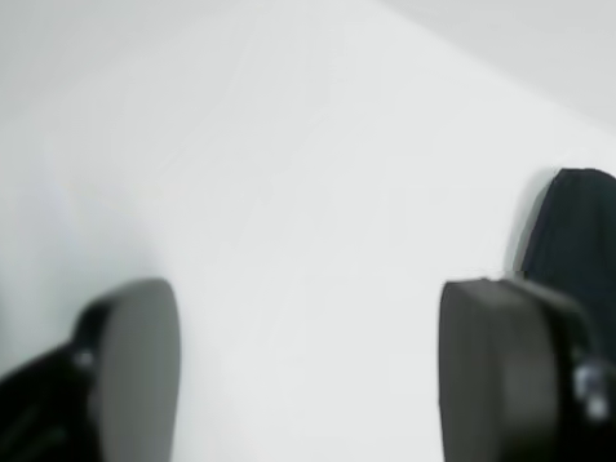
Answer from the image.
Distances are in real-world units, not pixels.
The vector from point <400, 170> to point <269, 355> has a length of 0.083 m.
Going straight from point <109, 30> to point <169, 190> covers 0.089 m.
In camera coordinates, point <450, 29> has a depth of 0.289 m.
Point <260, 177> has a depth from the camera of 0.259 m.
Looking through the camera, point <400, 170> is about 0.255 m away.
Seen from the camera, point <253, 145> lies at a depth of 0.267 m.
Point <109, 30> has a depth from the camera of 0.307 m.
